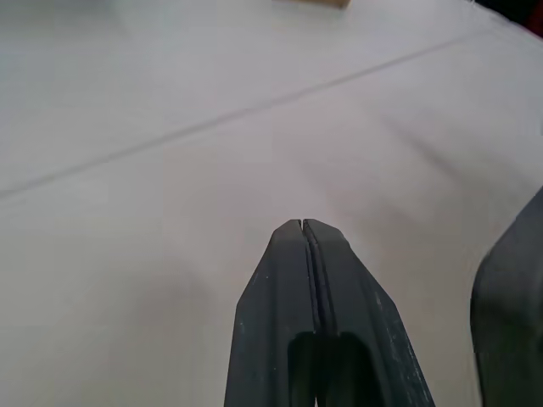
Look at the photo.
(1) Looking at this photo, what's the depth of the spot at pixel x=437, y=163?
1. 5 inches 2. 9 inches
Solution: 2
(2) Checking: how far is the spot at pixel x=400, y=142 from my camera right now?
1. 3 inches 2. 5 inches 3. 15 inches 4. 9 inches
Solution: 4
(3) The spot at pixel x=398, y=64 and the spot at pixel x=297, y=114: which of them is farther from the lens?
1. the spot at pixel x=398, y=64 2. the spot at pixel x=297, y=114
Solution: 1
(4) What is the Euclidean distance between the spot at pixel x=288, y=95 and the spot at pixel x=336, y=251?
1. 2 inches 2. 7 inches 3. 4 inches 4. 13 inches
Solution: 2
(5) Let me know the depth of the spot at pixel x=290, y=272.
1. 2 inches 2. 3 inches
Solution: 2
(6) Would you say the spot at pixel x=336, y=251 lies more than 5 inches from where the camera is?
1. No 2. Yes
Solution: 1
(7) Report the depth value at the spot at pixel x=288, y=95.
1. 9 inches 2. 20 inches 3. 2 inches 4. 4 inches
Solution: 1
